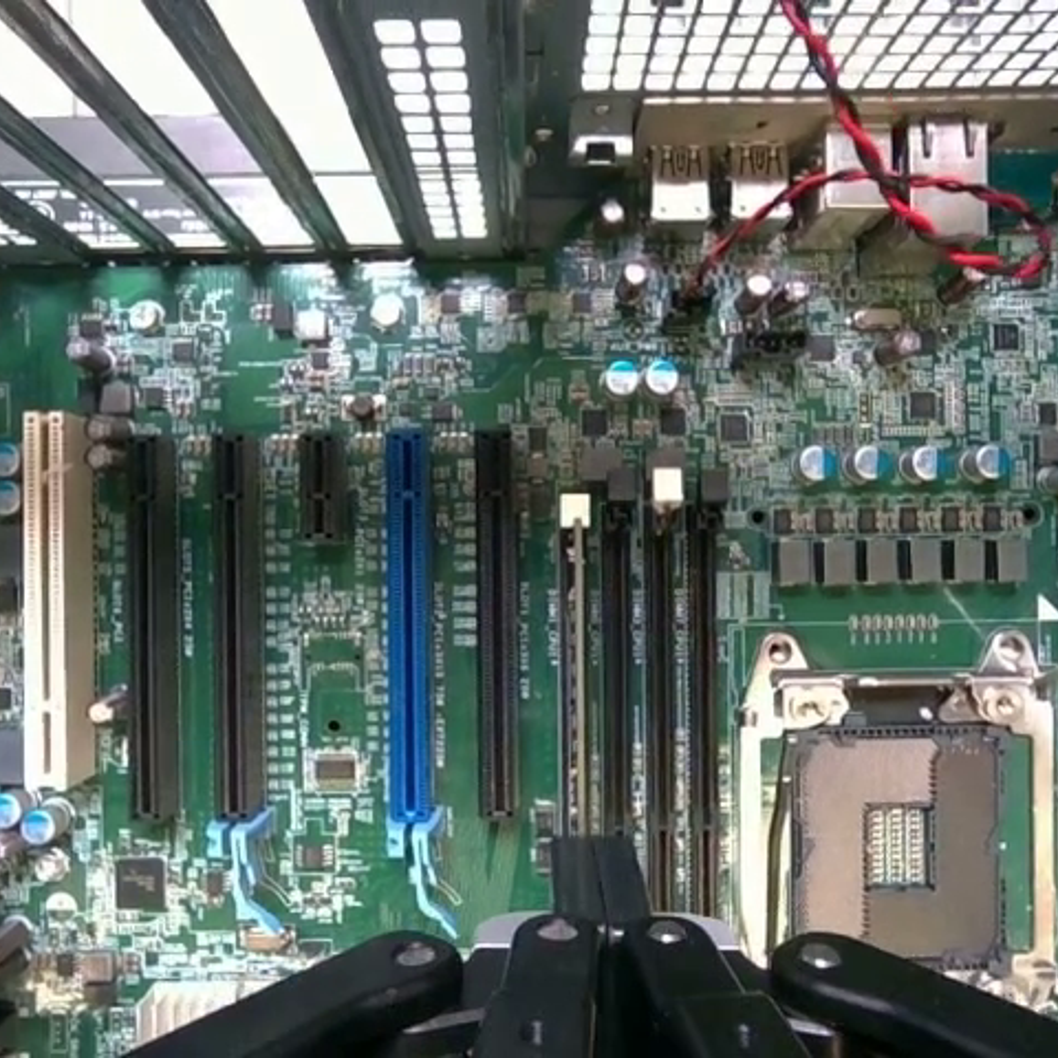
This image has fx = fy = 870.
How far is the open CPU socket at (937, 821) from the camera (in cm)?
21.4
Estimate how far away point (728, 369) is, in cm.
21.0
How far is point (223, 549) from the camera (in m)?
0.200
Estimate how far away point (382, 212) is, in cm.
18.5
